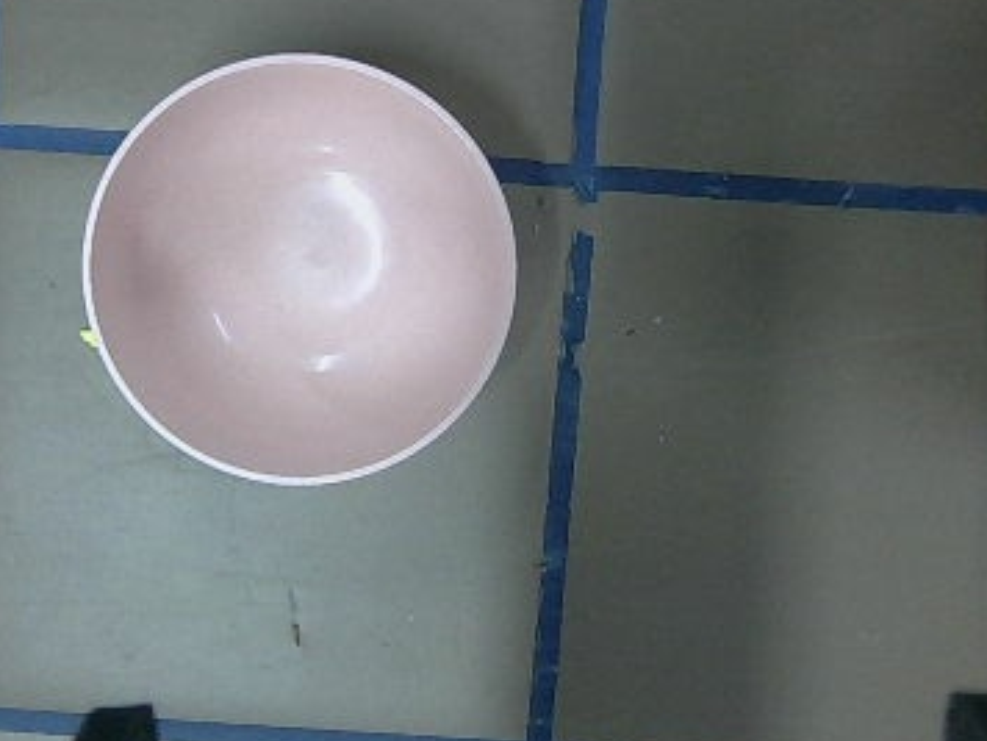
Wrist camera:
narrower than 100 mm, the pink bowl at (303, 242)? no
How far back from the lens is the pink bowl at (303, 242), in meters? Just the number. 0.503
